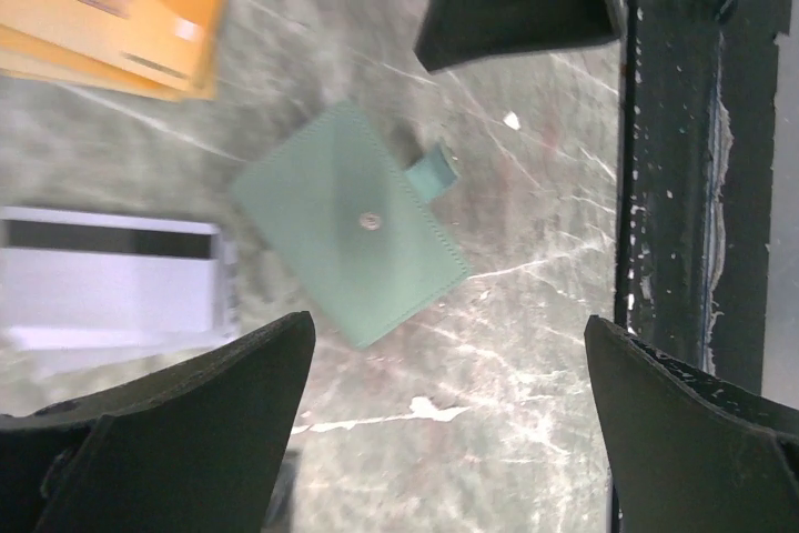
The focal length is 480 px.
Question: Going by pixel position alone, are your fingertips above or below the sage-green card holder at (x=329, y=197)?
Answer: Below.

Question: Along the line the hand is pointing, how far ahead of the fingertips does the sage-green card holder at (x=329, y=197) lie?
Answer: 8.7 cm.

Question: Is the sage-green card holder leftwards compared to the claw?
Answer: Yes.

